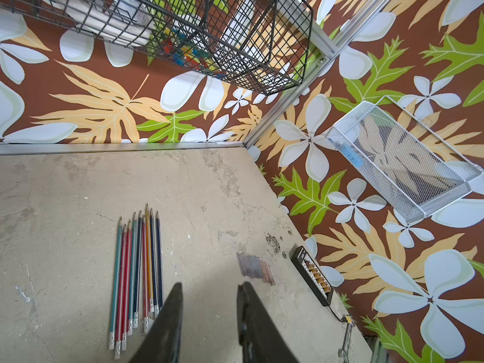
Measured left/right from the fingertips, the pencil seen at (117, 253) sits 6.3 inches left.
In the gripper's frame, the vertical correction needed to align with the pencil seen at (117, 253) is 6.9 inches down.
